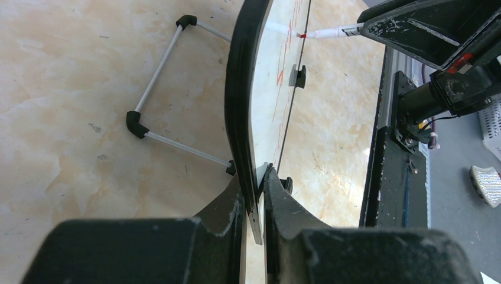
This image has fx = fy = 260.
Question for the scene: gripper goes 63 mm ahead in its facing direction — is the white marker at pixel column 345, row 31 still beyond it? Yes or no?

yes

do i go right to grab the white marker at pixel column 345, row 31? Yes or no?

yes

